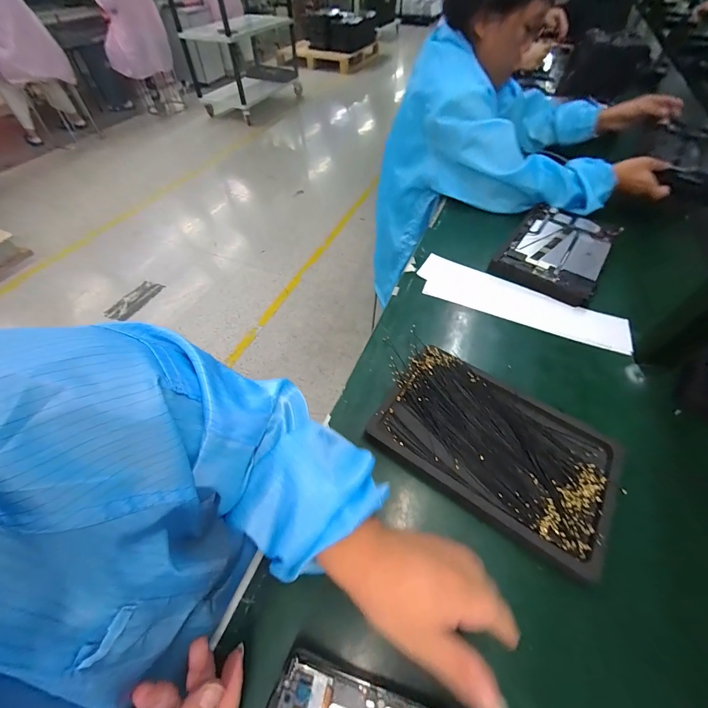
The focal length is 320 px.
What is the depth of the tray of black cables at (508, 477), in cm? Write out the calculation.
Edges: (371, 419), (604, 559)
Real size ~ 31.2 cm
Size in pixels = sqrt((604 - 371)**2 + (559 - 419)**2) = 272 px
Distance = focal length * real size / size in pixels = 320 * 31.2 / 272 = 36.7 cm
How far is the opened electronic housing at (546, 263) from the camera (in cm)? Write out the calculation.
Edges: (494, 256), (593, 294)
Real size ~ 19.1 cm
Size in pixels = sqrt((593 - 494)**2 + (294 - 256)**2) = 106 px
Distance = focal length * real size / size in pixels = 320 * 19.1 / 106 = 57.7 cm
